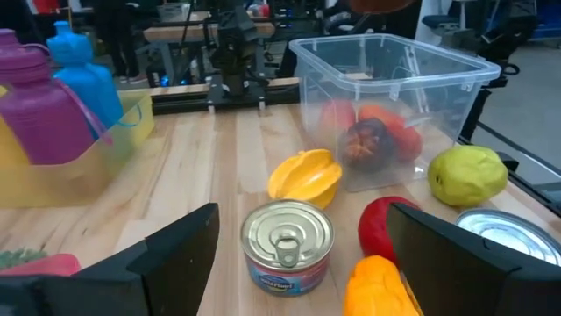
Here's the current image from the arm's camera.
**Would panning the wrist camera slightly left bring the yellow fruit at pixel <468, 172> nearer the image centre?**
no

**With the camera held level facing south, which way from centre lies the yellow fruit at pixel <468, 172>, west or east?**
west

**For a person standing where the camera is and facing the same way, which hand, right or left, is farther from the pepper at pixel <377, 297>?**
left

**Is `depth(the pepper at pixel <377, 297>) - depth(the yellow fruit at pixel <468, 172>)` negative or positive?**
negative

